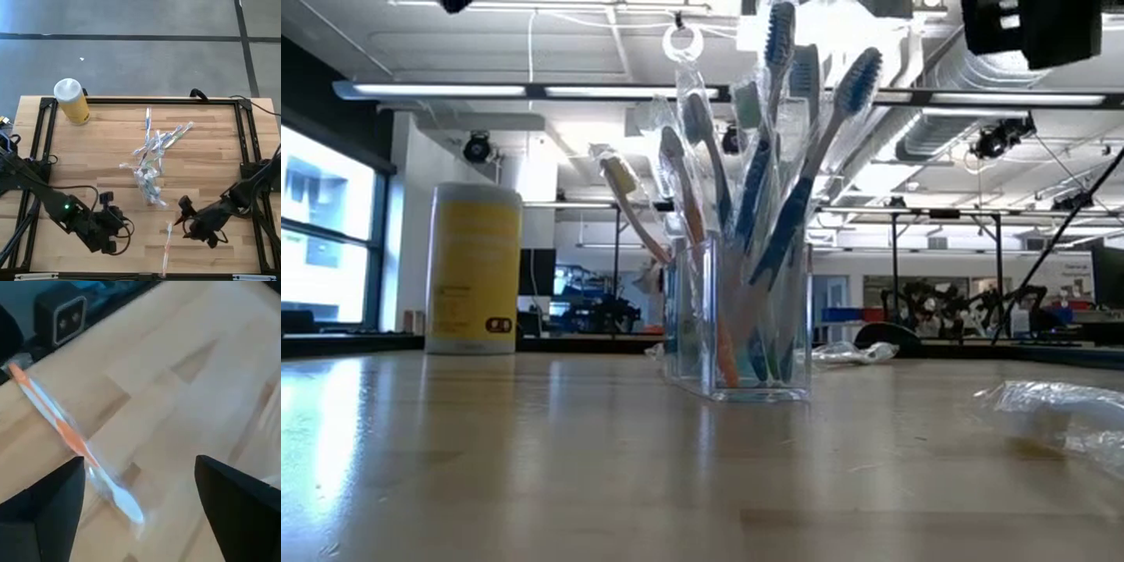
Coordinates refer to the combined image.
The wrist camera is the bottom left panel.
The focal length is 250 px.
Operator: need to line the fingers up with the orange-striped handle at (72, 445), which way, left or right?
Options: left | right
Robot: left
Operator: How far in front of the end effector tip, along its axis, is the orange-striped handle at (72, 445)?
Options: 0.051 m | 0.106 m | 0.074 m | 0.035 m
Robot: 0.106 m
